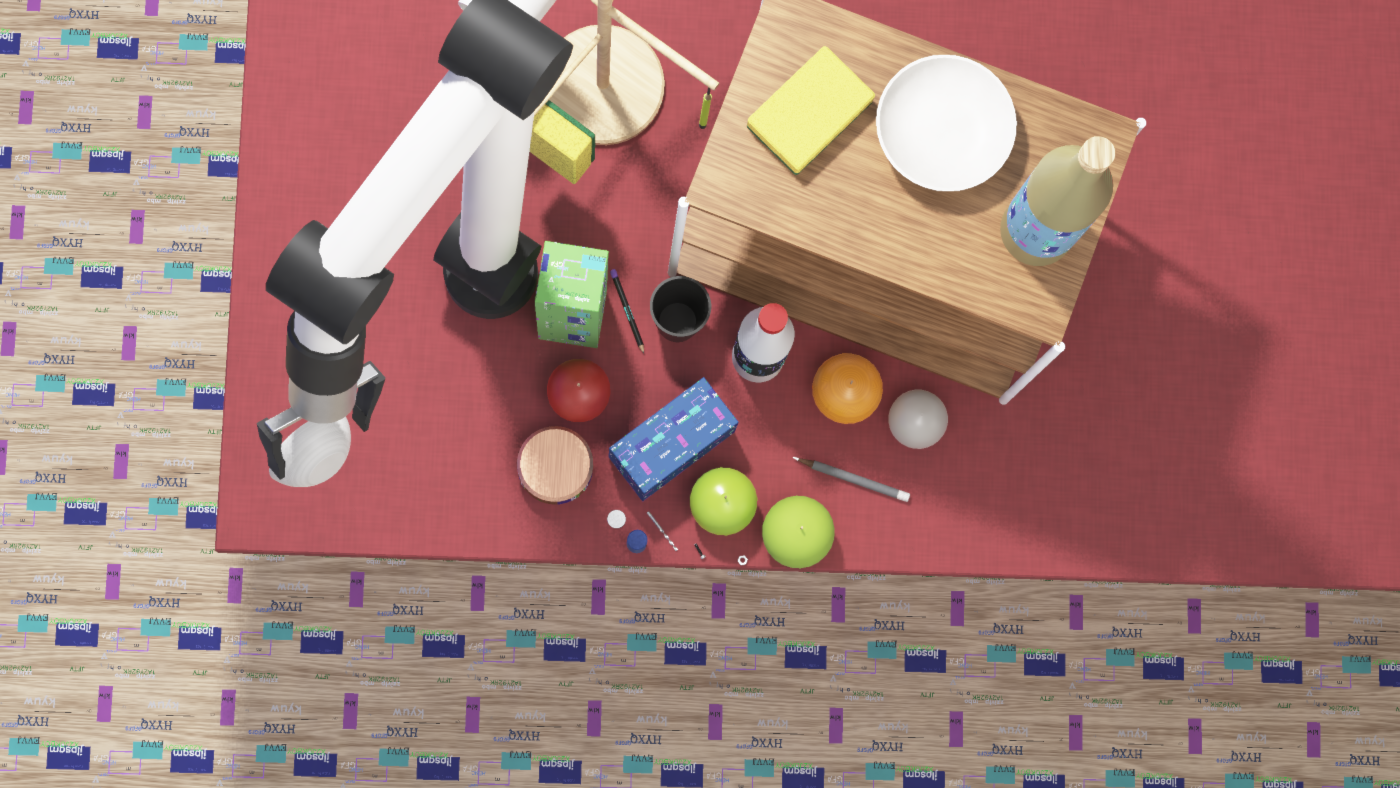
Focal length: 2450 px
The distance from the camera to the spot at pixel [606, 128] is 9 ft.
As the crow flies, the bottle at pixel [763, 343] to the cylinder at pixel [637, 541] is 1 ft.
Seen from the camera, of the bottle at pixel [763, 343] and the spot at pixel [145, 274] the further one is the spot at pixel [145, 274].
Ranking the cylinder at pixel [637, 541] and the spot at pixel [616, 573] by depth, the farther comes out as the spot at pixel [616, 573].
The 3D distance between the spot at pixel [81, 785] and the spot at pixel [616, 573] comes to 3 ft.
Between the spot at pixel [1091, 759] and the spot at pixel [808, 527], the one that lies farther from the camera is the spot at pixel [1091, 759].
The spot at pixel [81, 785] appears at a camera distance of 11 ft.
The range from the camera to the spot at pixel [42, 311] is 12 ft.
